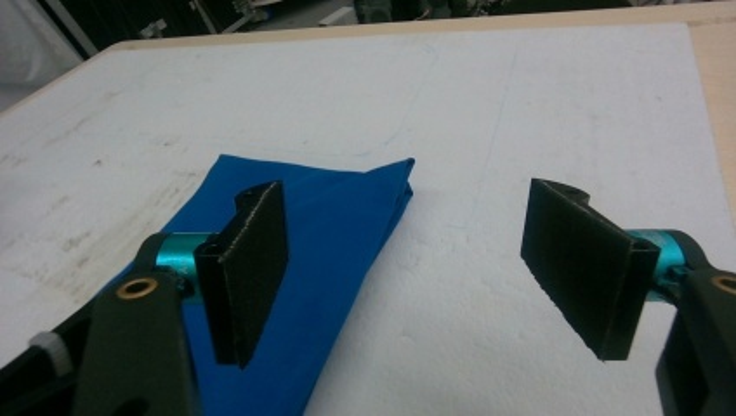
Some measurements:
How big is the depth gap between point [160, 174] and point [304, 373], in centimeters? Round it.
16 cm
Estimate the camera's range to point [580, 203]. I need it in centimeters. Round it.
8 cm
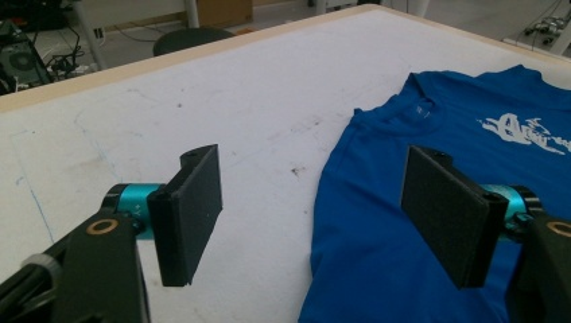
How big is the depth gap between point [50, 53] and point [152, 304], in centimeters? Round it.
140 cm
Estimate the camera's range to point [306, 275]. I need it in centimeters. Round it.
19 cm
